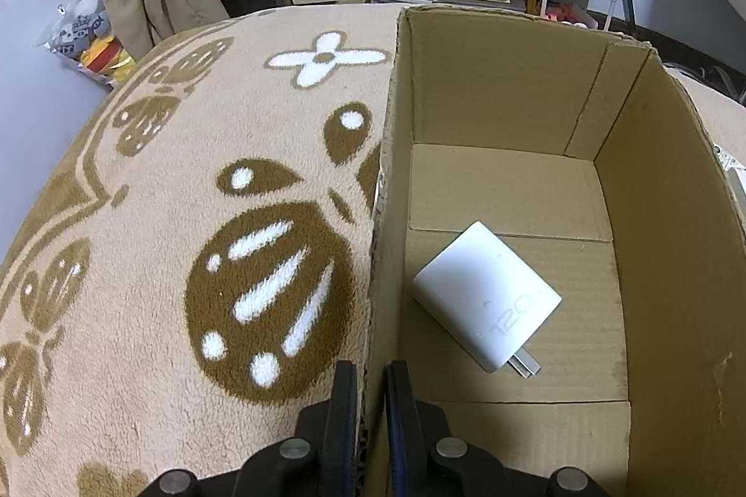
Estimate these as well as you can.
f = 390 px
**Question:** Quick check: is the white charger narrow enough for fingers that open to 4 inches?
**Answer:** yes

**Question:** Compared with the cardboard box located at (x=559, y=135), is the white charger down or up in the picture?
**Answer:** down

